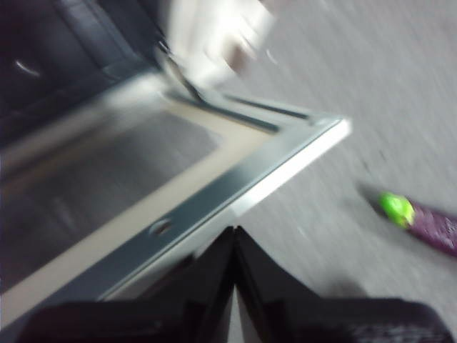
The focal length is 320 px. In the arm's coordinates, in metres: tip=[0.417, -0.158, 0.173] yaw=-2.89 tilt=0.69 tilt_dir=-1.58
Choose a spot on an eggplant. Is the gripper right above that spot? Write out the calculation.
Eggplant: pixel (430, 225)
Going straight down, the gripper lands at: (196, 263)
Offset right in the picture ≈ 0.234 m
Offset up in the picture ≈ 0.037 m
Picture right, in the arm's axes = (cos(yaw), sin(yaw)) = (cos(-2.89), sin(-2.89)) = (-0.969, -0.249)
Picture up, in the arm's axes = (-sin(yaw), cos(yaw)) = (0.249, -0.969)
Move = offset right · picture right + offset up · picture up = 0.234 · (-0.969, -0.249) + 0.037 · (0.249, -0.969) = (-0.218, -0.094) m
Target = tip + move = (0.417, -0.158) + (-0.218, -0.094) = (0.199, -0.252) m
Distance to move = √((-0.218)² + (-0.094)²) = 0.237 m
Lined up (within 0.02 m)? 0.237 ≥ 0.02, so no
